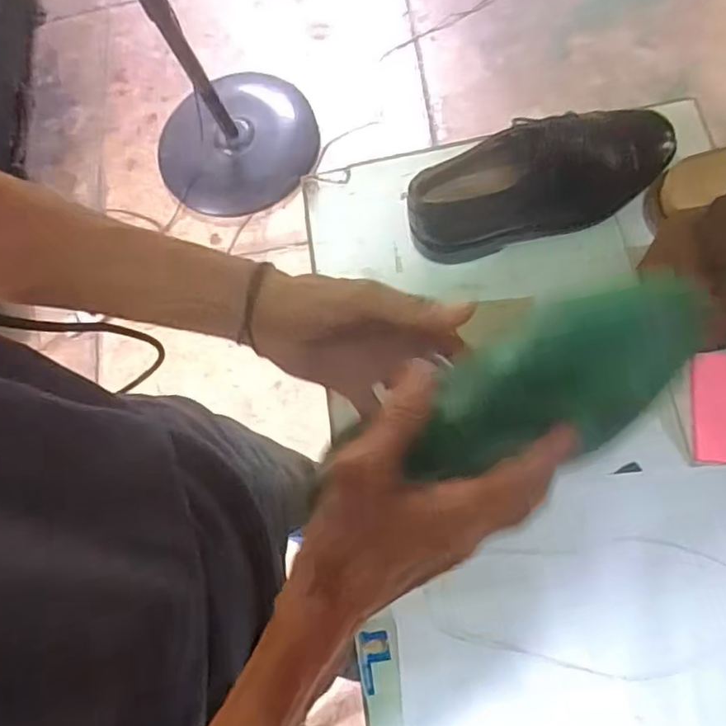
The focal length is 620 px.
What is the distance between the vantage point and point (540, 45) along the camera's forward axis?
162.1 cm

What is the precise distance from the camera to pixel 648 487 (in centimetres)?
54.5

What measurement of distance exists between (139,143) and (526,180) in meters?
1.409

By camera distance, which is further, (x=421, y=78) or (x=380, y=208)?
(x=421, y=78)

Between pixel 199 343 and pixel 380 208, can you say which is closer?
pixel 380 208

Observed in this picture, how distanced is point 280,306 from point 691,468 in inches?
15.93

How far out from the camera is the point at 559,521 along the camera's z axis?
55.0 cm

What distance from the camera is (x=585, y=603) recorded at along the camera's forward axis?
531mm

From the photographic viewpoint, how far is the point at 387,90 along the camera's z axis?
159.4 centimetres

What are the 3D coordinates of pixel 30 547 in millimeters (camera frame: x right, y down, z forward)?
(-131, 73, 253)

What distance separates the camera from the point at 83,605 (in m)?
0.262

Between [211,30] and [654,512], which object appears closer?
[654,512]

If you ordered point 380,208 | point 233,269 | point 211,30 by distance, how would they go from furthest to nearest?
1. point 211,30
2. point 380,208
3. point 233,269

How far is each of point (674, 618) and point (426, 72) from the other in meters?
1.442

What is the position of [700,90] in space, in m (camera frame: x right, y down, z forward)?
(0.887, -0.716, 1.557)

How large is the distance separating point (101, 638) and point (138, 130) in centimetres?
164.4

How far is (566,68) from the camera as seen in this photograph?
5.274 ft

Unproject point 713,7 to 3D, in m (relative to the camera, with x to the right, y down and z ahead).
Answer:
(0.953, -0.969, 1.605)

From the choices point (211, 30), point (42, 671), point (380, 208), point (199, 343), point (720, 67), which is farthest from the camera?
point (211, 30)

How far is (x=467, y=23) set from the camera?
1.608 meters

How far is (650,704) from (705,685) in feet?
0.157

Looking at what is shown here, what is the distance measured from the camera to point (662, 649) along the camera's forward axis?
1.688 ft

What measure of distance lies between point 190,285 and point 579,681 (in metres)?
0.446
